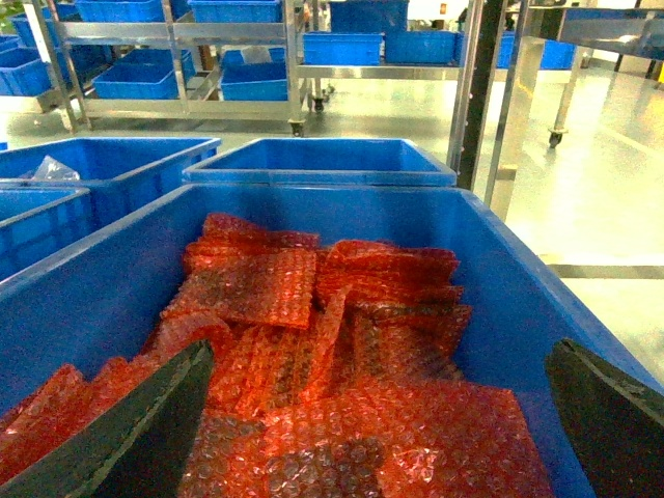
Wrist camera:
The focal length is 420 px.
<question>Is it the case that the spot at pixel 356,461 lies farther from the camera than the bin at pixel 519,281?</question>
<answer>nope</answer>
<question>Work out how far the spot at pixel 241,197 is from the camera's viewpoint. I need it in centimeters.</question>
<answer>51.5 cm</answer>
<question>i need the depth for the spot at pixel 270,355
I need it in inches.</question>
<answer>13.1 in</answer>
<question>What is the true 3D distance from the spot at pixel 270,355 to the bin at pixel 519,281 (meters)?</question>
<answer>0.196 m</answer>
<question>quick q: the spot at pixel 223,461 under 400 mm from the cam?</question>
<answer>yep</answer>
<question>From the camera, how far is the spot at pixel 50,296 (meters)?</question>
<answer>0.273 m</answer>
